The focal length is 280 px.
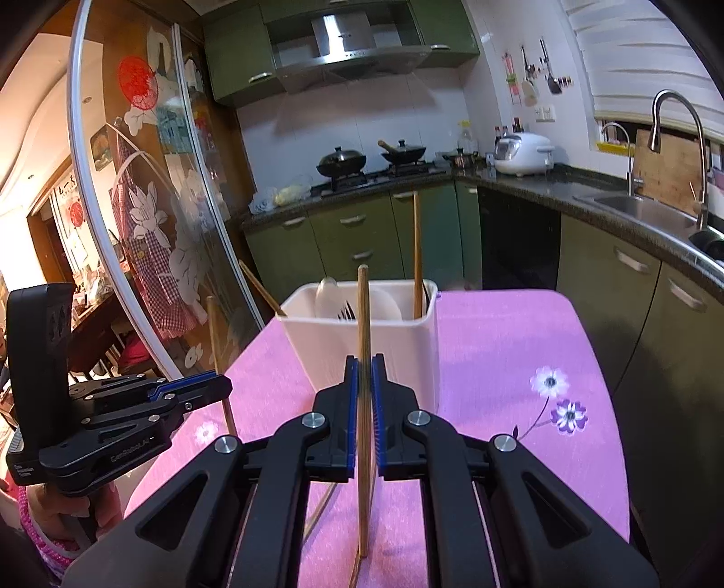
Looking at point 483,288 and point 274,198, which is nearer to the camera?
point 483,288

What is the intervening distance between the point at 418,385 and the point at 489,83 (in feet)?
6.649

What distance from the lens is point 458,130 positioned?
1806 millimetres

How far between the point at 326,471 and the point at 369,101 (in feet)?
7.196

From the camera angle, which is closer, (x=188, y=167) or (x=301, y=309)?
(x=301, y=309)

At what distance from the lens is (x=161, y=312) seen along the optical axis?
815 millimetres

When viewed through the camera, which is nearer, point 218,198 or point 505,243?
point 505,243

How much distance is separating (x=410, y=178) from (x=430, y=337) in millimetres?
1495

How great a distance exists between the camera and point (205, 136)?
123.4 cm

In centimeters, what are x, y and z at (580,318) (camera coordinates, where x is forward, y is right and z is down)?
(70.1, 72.6, 6.4)

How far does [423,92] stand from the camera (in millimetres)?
1663

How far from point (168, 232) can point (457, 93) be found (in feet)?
7.191

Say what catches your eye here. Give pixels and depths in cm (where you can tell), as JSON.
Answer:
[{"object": "white utensil holder", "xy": [405, 354], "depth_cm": 21.9}, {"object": "glass door", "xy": [136, 204]}]

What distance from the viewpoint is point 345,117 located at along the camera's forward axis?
1716 millimetres

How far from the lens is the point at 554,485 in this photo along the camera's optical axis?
0.045m

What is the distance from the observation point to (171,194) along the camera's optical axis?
866mm

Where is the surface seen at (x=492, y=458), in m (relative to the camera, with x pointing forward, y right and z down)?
(0.061, 0.037, 0.044)

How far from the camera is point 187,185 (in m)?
1.009
